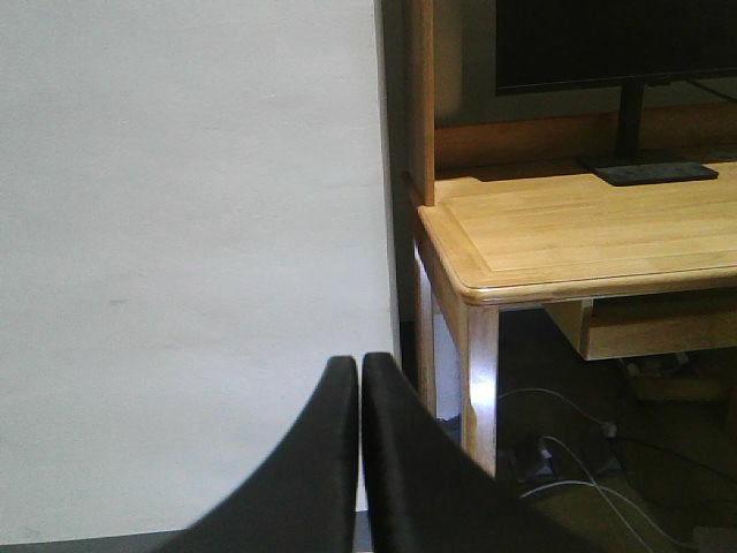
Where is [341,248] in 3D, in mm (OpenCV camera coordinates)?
(-25, -4, 904)

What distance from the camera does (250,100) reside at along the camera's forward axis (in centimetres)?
81.4

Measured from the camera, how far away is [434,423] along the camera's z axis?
0.090 m

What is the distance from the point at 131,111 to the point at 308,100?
9.80 inches

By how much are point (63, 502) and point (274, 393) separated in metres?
0.461

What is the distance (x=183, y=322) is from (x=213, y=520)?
920 millimetres

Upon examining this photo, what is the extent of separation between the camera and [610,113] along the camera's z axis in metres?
1.063

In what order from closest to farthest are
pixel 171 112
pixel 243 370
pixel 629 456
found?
pixel 171 112 < pixel 243 370 < pixel 629 456

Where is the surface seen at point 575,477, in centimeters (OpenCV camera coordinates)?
(49.3, 51.3, 130.2)

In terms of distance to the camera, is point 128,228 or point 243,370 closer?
point 128,228

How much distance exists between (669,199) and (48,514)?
1204 mm

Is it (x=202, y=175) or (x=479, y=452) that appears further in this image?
(x=202, y=175)

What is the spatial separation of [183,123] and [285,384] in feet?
1.534

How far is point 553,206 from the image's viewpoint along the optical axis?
84.6 centimetres

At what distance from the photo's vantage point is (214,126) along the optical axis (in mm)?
824

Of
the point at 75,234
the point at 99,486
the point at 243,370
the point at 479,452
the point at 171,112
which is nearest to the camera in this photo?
the point at 479,452

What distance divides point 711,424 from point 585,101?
0.891 meters

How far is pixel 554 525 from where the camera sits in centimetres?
6.2

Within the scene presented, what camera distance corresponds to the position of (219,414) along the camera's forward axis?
1013mm

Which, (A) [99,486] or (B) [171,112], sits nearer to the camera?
(B) [171,112]

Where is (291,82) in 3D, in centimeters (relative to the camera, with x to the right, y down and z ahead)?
(-9.2, -23.9, 80.8)

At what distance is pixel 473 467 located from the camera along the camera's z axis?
7.7 cm

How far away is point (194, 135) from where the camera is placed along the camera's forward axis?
828mm
